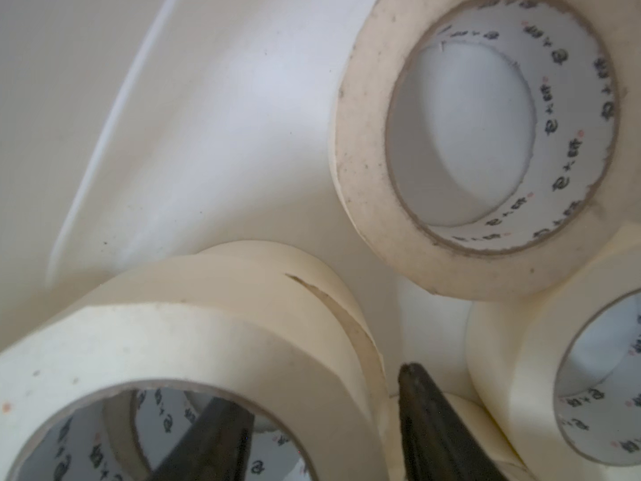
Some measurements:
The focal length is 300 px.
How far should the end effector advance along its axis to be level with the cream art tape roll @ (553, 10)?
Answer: Around 6.1 cm forward.
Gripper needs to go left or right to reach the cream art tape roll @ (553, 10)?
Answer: From what I can see, right.
